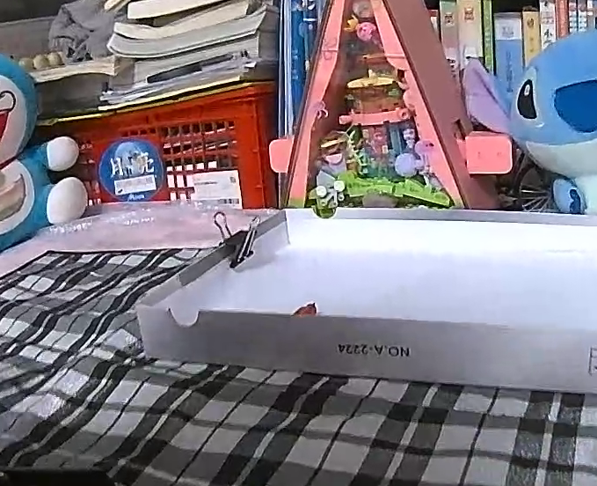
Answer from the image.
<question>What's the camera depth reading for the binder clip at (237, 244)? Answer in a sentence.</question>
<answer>From the lens, the binder clip at (237, 244) is about 48.8 cm away.</answer>
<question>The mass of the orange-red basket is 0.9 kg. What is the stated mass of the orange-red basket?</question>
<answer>0.9 kg</answer>
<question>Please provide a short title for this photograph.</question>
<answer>Tabletop with Plush Toys and Open Box</answer>
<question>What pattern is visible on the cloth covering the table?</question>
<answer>A black and white plaid</answer>
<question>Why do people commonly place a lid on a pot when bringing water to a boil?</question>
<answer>A lid retains heat and steam, so the water boils sooner.</answer>
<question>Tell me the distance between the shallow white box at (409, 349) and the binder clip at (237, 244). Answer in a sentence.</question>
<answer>distance from the shallow white box at (409, 349) to the binder clip at (237, 244) is roughly 20.7 cm</answer>
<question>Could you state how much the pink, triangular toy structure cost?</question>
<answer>The photograph does not show its price, so I cannot tell.</answer>
